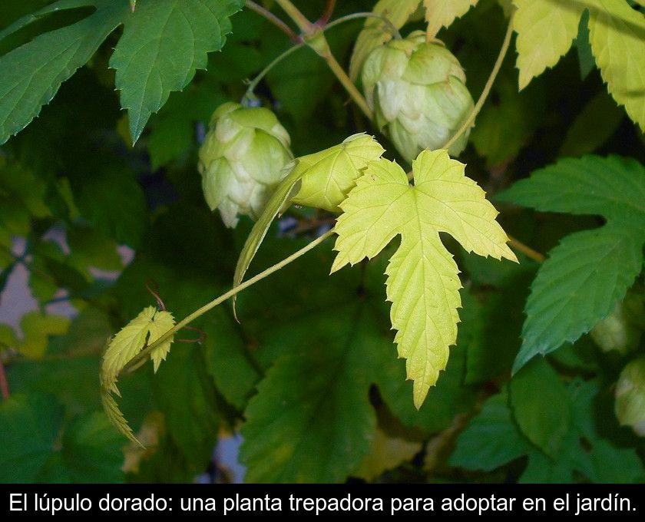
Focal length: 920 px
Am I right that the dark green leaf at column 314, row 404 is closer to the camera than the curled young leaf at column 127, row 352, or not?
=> no
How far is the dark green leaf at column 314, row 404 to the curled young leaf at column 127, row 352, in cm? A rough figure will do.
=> around 15 cm
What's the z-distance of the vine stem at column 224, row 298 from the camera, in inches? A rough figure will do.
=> around 9 in
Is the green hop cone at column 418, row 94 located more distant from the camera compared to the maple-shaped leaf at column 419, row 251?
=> yes
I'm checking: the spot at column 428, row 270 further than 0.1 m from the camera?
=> yes
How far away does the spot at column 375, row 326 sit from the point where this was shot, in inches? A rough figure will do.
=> around 16 in
